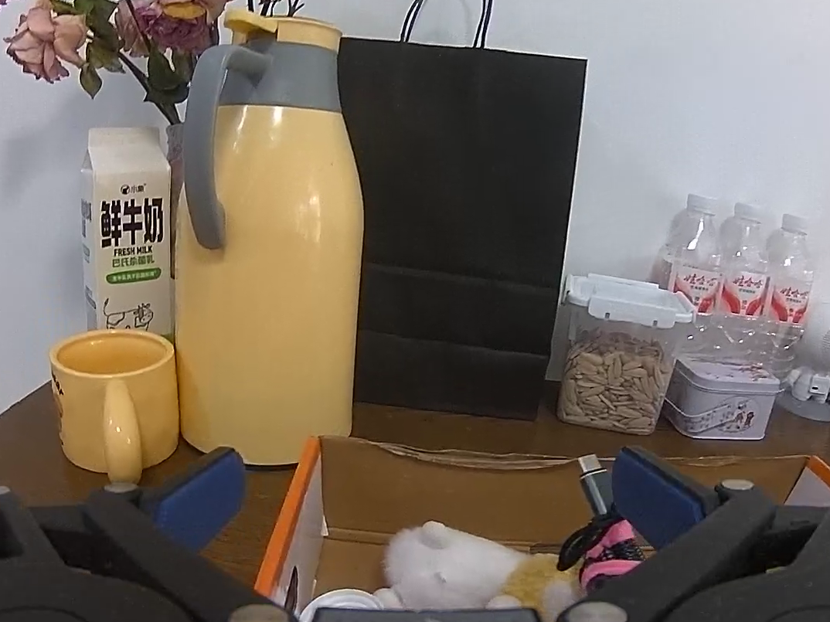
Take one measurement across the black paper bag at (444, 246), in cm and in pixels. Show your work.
True size ≈ 32.7 cm
Opposite edges: (428, 408), (464, 47)
Apparent size = √((464 − 428)² + (408 − 47)²) = 363 px
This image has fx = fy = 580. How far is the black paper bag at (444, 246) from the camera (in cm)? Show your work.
Distance = focal length × true size / apparent size = 580 × 32.7 / 363 = 52.2 cm
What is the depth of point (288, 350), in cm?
38.3
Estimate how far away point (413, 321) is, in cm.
51.8
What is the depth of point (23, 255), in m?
0.633
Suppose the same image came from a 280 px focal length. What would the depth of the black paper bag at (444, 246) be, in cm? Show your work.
Distance = focal length × true size / apparent size = 280 × 32.7 / 363 = 25.2 cm
